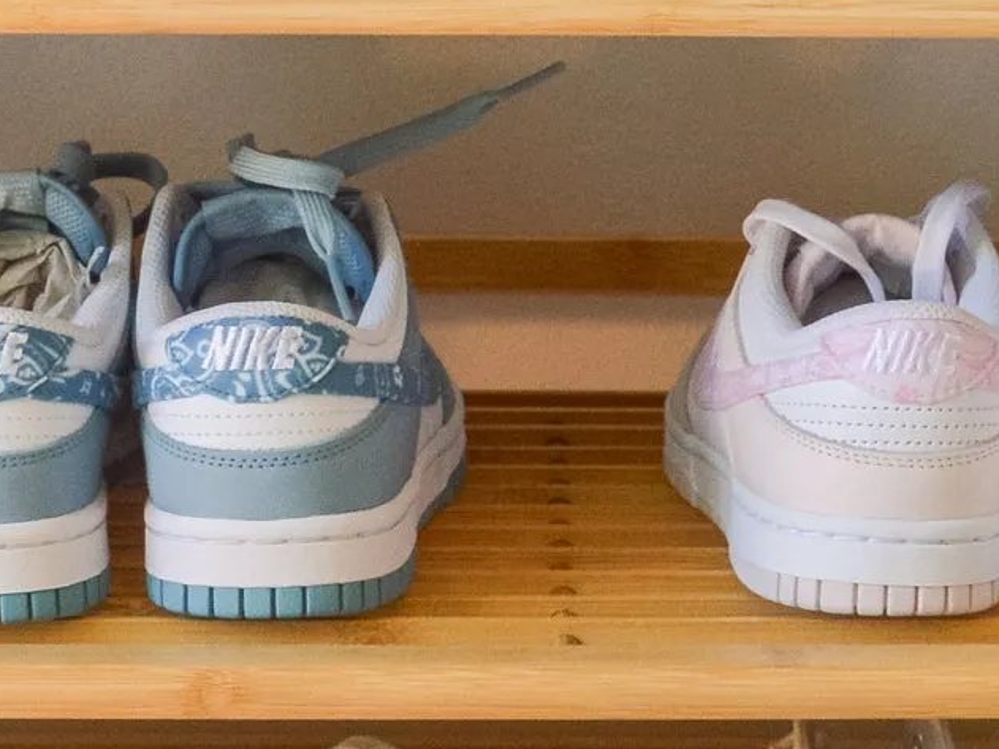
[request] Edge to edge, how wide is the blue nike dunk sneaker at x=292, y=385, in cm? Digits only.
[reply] 9.5
